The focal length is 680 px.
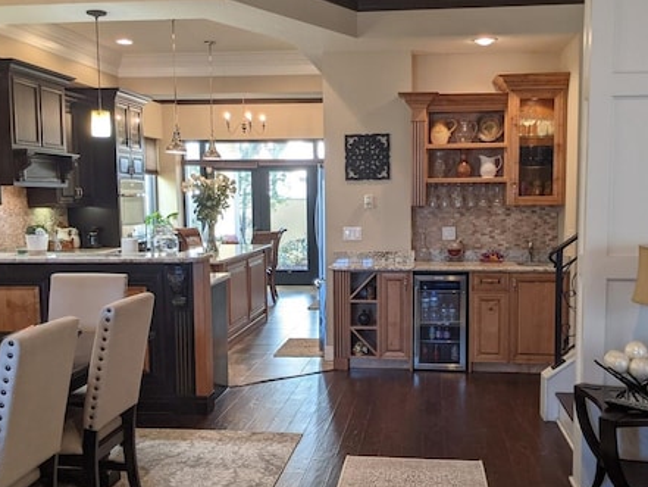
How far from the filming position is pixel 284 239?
11.7m

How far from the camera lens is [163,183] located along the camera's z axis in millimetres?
10840

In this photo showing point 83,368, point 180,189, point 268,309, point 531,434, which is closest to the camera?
point 83,368

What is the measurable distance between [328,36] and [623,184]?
10.1 ft

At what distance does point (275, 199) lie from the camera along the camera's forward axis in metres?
11.6

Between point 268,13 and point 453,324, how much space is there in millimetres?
3027

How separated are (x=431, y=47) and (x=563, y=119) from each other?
1349 millimetres

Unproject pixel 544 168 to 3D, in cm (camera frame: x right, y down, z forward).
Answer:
(202, -69, 618)

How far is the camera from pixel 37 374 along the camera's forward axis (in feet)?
8.17

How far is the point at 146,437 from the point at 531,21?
4.35 m

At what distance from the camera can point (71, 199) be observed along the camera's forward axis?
7831mm

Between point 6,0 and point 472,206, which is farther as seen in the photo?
point 472,206

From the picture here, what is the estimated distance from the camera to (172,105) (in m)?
10.5

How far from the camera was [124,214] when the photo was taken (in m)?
8.24

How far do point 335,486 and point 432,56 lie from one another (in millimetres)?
4342

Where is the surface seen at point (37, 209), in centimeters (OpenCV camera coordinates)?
(-314, -37, 765)

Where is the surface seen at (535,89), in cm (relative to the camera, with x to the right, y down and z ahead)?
(188, -137, 601)

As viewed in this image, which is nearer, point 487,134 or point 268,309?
point 487,134

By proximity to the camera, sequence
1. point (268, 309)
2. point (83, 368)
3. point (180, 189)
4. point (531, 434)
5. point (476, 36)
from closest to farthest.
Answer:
point (83, 368) → point (531, 434) → point (476, 36) → point (268, 309) → point (180, 189)

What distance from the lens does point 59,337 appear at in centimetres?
260

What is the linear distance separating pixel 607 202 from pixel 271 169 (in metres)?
8.53

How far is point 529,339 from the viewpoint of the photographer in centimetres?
585

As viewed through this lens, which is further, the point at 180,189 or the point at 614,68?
the point at 180,189
